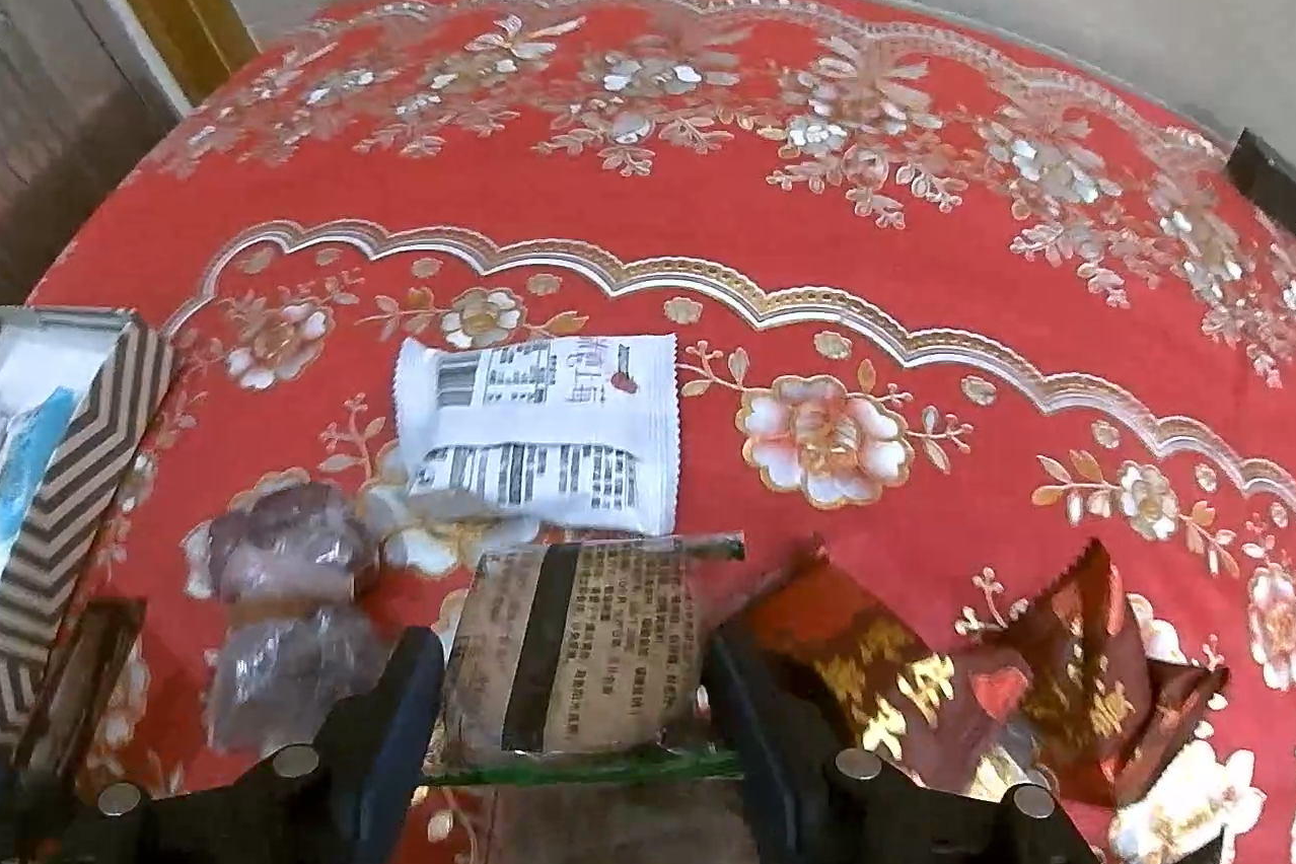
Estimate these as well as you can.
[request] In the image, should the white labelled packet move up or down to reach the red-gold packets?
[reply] Down.
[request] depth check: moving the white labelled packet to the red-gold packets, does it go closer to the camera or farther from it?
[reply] Closer.
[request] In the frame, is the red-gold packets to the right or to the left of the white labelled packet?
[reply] Right.
